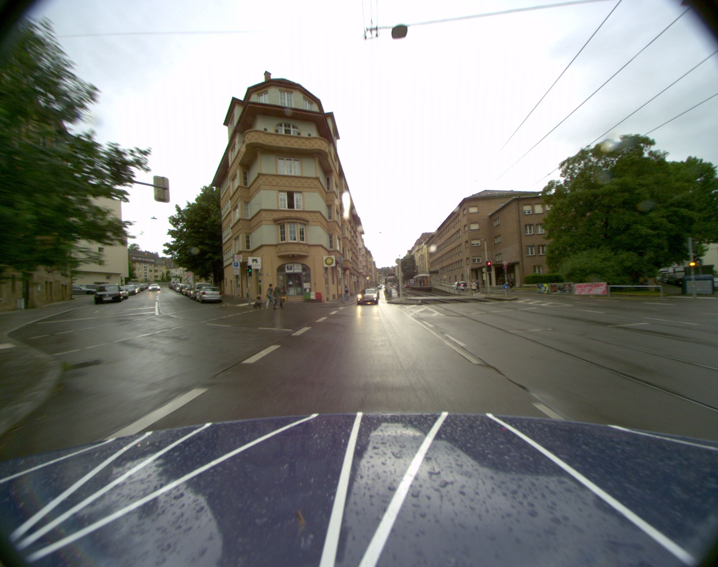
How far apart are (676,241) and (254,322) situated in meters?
36.1

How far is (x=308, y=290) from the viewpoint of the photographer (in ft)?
76.7

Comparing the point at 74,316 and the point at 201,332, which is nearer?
the point at 201,332

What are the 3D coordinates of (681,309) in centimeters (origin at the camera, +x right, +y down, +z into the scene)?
(1372, 98, 1079)

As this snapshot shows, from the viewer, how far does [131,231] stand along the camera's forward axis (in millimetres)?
5548

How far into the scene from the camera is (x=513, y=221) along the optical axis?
1641 inches

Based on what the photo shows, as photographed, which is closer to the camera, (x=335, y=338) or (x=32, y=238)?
(x=32, y=238)

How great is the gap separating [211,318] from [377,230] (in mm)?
33643

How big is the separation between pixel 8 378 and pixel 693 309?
21529 millimetres

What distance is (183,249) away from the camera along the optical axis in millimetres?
35989

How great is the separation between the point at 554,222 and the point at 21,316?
43004mm

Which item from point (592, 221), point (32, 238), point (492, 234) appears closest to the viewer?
point (32, 238)

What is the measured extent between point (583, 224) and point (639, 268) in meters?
5.96

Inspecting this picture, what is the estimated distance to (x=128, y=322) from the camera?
1227 cm

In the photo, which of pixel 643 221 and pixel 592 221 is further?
pixel 592 221

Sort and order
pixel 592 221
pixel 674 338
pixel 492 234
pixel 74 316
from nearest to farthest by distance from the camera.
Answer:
1. pixel 674 338
2. pixel 74 316
3. pixel 592 221
4. pixel 492 234

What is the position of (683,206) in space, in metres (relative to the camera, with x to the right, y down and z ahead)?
(29.45, -7.22, 22.99)

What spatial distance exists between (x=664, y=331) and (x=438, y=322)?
610cm

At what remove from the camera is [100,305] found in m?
22.1

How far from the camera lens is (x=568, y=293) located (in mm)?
22497

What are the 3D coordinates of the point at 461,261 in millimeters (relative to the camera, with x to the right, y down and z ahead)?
(22243, -5561, 55790)

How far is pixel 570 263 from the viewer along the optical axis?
76.6ft

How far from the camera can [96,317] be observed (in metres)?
14.4
